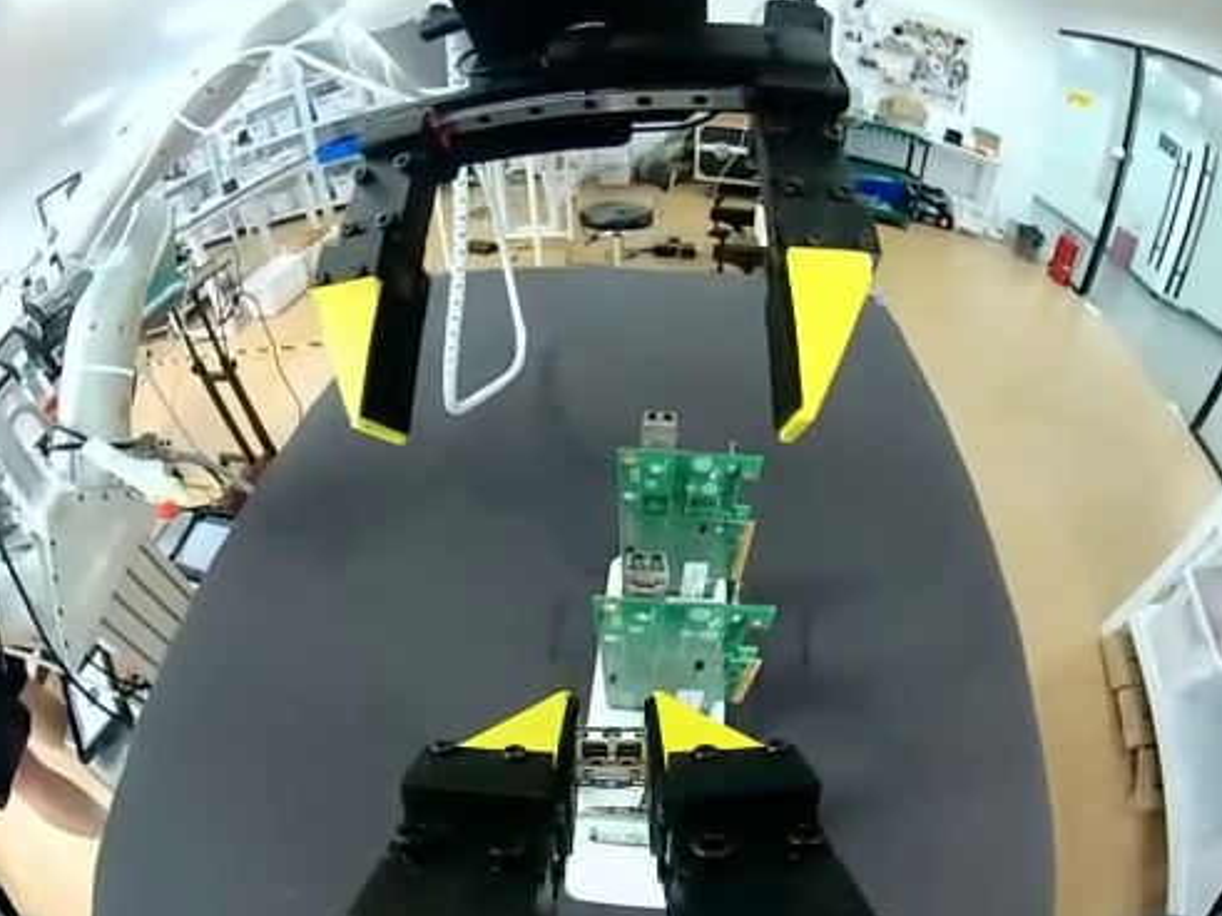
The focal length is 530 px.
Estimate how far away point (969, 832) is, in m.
0.228
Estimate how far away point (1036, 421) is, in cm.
163.4
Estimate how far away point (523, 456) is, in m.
0.439
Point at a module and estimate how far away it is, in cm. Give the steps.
Pixel: (683, 648)
Opposite edges: (600, 651), (759, 660)
Apparent size = √((759 - 600)² + (660 - 651)²) = 159 px
Actual size ≈ 6.6 cm
Depth = focal length · actual size / apparent size = 530 · 6.6 / 159 = 22.0 cm
